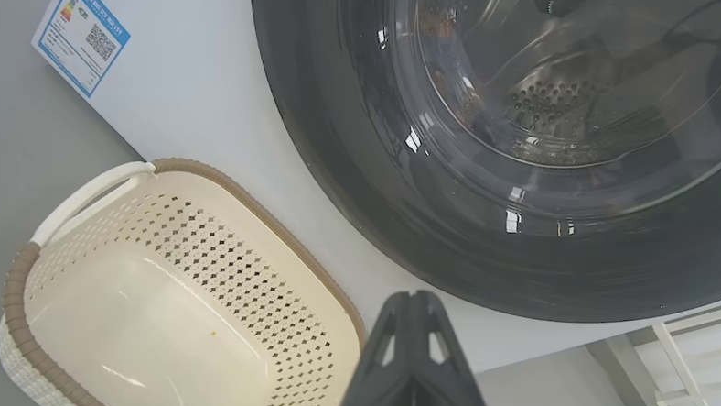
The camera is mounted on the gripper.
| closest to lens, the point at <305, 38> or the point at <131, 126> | point at <305, 38> |
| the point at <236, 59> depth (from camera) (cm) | 40 |
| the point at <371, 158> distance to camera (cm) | 37 |
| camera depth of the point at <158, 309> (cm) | 48 |
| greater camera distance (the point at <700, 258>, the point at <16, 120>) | point at <16, 120> |
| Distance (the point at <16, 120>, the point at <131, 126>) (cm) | 10 |
